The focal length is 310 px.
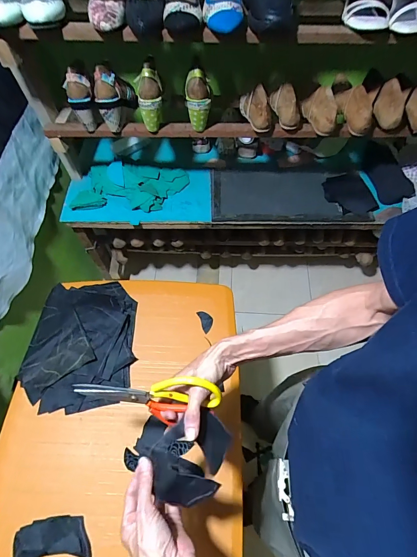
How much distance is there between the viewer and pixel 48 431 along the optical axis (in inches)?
25.47

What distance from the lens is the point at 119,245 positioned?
1268 mm

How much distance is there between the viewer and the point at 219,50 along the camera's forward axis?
74.3 cm

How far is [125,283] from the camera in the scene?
0.815 meters

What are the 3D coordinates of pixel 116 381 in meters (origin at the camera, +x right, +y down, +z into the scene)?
(-0.203, 0.226, 0.687)

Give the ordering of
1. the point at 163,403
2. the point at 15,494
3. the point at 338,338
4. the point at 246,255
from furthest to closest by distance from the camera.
the point at 246,255 → the point at 15,494 → the point at 163,403 → the point at 338,338

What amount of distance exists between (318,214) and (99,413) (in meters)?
0.887

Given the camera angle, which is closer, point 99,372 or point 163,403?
point 163,403

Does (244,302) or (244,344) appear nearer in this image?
(244,344)

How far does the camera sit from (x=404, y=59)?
1007 millimetres

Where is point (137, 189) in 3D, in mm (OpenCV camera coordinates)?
(-251, -314, 1086)

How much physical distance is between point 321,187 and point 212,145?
445mm

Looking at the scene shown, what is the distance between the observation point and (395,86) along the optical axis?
0.850 meters

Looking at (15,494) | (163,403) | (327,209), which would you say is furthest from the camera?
(327,209)

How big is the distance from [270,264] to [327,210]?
65.4 cm

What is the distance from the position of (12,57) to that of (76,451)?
0.884 metres

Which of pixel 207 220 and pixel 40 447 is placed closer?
pixel 40 447

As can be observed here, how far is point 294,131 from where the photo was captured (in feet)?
2.888

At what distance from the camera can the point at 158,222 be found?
106.7 centimetres

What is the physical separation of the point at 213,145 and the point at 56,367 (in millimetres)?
947

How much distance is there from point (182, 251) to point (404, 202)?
0.907m

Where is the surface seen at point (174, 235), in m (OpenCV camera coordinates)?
(-0.141, -0.178, 1.272)

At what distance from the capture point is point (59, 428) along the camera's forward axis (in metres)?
0.650
